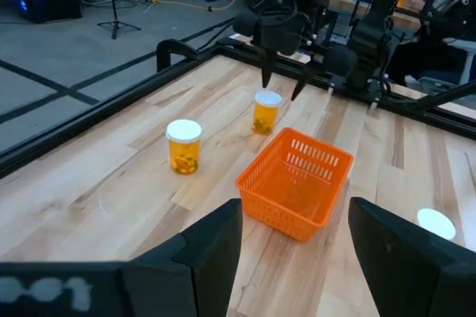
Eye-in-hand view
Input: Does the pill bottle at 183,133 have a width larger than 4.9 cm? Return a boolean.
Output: false
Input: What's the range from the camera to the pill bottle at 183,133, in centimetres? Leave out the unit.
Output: 36.8
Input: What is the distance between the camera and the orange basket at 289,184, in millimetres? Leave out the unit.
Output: 426
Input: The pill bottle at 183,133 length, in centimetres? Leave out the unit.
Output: 7.5
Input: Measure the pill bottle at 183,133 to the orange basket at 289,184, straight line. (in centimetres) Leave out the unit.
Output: 16.7
